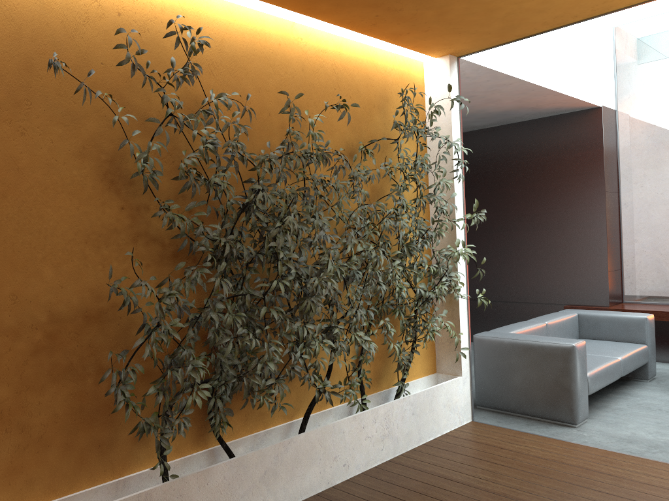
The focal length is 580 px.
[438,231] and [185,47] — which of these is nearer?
[185,47]

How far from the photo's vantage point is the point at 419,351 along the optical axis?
4.25 m

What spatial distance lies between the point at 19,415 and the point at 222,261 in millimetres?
1181

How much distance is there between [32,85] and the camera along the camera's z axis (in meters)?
2.67

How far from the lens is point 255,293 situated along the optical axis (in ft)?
9.57

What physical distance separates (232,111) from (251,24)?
22.8 inches

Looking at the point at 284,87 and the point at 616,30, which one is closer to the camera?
the point at 284,87

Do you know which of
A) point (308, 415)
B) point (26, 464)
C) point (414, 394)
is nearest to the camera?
point (26, 464)

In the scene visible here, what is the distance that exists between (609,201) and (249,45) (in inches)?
205

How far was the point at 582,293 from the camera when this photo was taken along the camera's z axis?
23.4ft

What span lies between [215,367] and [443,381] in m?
2.34

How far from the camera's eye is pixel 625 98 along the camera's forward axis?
714 centimetres

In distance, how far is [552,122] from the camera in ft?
24.0

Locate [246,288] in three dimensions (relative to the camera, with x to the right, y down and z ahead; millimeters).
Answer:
(-496, 216, 3270)

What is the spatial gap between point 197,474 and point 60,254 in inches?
50.8

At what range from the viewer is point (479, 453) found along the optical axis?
407 cm

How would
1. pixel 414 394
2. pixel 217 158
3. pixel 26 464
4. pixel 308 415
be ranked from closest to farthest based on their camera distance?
pixel 26 464
pixel 217 158
pixel 308 415
pixel 414 394

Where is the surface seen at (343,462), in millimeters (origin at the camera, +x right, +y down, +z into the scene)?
(56, 1358, 3701)

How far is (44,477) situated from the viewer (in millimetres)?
2670

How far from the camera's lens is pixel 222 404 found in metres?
3.22

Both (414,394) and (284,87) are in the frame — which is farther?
(414,394)

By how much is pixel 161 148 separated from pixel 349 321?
1.54m

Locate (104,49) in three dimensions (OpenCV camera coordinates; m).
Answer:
(-1.15, -1.01, 2.91)
